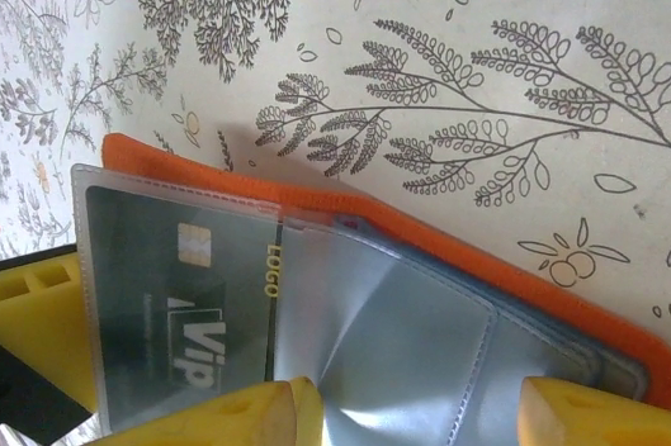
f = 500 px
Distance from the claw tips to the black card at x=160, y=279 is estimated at 3 in.
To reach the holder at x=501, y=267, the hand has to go right.
